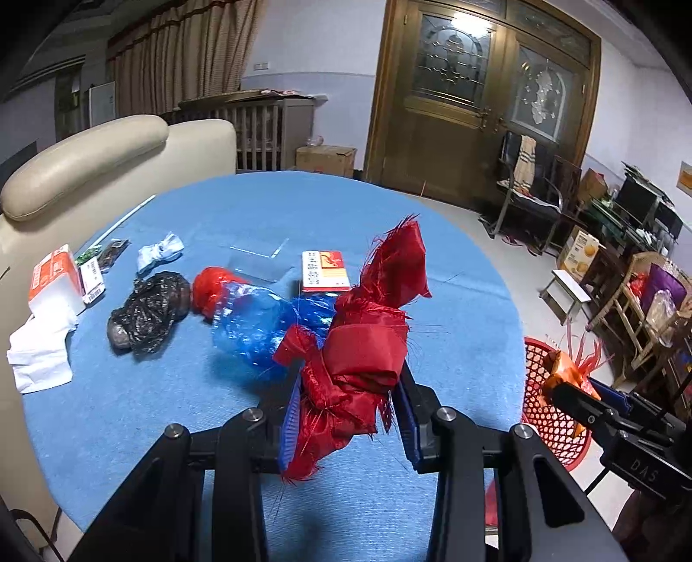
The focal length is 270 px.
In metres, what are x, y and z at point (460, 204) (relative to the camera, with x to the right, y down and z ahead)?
(1.188, -0.926, 2.413)

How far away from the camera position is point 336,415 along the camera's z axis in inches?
3.64

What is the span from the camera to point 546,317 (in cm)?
126.8

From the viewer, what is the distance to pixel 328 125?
2.178 m

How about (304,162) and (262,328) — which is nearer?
(262,328)

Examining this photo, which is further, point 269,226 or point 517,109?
point 517,109

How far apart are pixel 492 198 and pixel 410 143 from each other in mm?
993

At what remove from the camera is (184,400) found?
0.198 m

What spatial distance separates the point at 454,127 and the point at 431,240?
224.4 centimetres

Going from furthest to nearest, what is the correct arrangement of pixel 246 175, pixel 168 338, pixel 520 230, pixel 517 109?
pixel 520 230 → pixel 517 109 → pixel 246 175 → pixel 168 338

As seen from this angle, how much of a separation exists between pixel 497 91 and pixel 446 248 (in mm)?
2424

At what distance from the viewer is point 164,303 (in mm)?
224

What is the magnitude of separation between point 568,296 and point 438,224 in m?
1.346

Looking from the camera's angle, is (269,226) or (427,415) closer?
(427,415)

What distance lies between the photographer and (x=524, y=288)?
146.7 cm

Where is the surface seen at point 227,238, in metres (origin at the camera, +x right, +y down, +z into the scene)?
(-0.194, -0.095, 0.404)

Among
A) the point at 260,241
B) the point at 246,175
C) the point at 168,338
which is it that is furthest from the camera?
the point at 246,175

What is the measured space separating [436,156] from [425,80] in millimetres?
783

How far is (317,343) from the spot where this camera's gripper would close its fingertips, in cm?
1.7

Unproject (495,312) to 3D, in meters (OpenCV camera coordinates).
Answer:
(0.216, 0.024, 0.334)

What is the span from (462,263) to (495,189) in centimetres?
242.6

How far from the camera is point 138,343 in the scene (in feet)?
0.670

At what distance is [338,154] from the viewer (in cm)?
198.0

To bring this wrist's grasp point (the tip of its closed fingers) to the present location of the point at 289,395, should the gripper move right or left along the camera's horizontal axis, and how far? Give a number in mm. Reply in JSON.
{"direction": "left", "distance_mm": 18}

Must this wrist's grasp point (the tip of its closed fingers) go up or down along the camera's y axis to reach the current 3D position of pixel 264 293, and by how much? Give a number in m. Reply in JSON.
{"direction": "up", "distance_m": 0.036}

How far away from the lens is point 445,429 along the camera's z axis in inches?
2.67

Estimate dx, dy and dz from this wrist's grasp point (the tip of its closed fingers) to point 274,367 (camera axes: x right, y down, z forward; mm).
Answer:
(-53, 20, 60)
